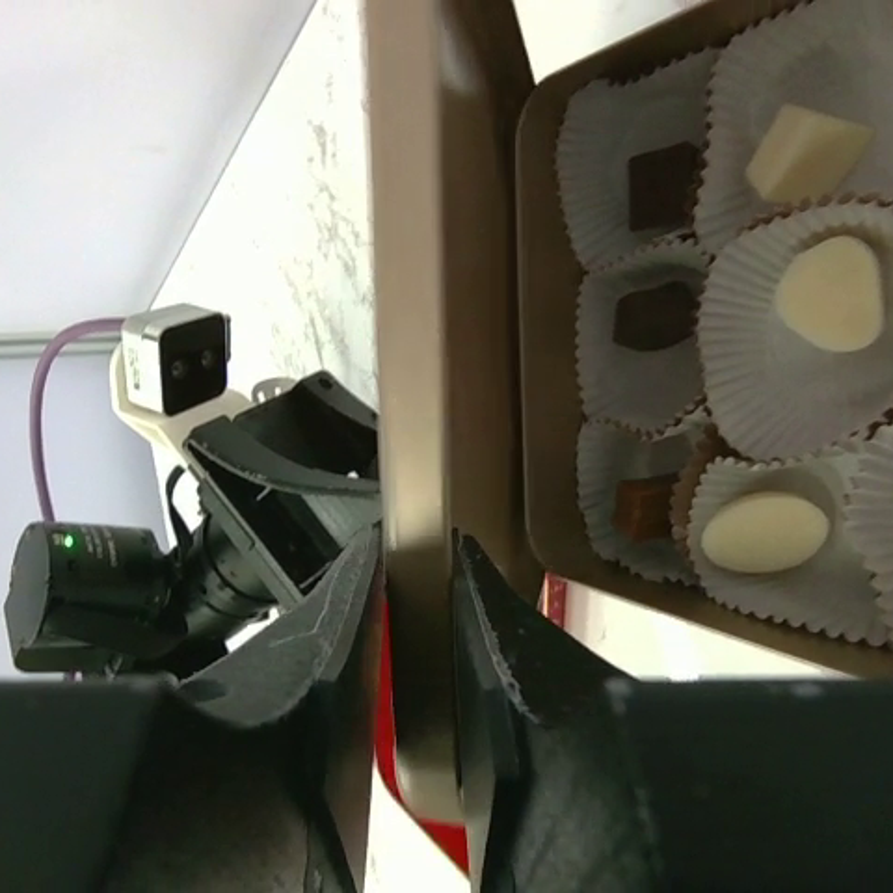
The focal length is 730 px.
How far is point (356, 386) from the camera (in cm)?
51.5
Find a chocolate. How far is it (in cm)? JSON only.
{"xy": [663, 175], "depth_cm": 26.2}
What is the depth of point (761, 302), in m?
0.235
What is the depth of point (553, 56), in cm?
32.6
